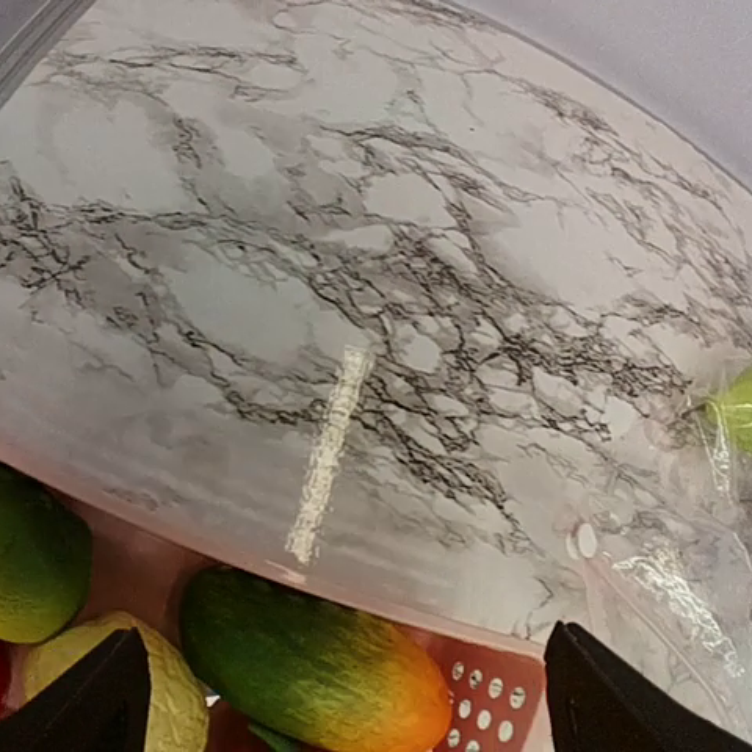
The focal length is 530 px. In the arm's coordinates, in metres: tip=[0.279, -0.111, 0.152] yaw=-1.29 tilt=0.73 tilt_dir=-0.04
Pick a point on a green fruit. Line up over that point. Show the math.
Green fruit: pixel (3, 549)
Where the gripper would land: (274, 599)
Gap right in the picture ≈ -0.096 m
Gap up in the picture ≈ 0.015 m
Picture right, in the arm's axes = (cos(yaw), sin(yaw)) = (cos(-1.29), sin(-1.29)) = (0.277, -0.961)
Picture up, in the arm's axes = (-sin(yaw), cos(yaw)) = (0.961, 0.277)
Move = gap right · picture right + gap up · picture up = -0.096 · (0.277, -0.961) + 0.015 · (0.961, 0.277) = (-0.012, 0.096) m
New position = tip + move = (0.279, -0.111) + (-0.012, 0.096) = (0.267, -0.015) m
Length of the move = √((-0.012)² + 0.096²) = 0.097 m
Lined up before the move (within 0.02 m)? 0.097 ≥ 0.02, so no
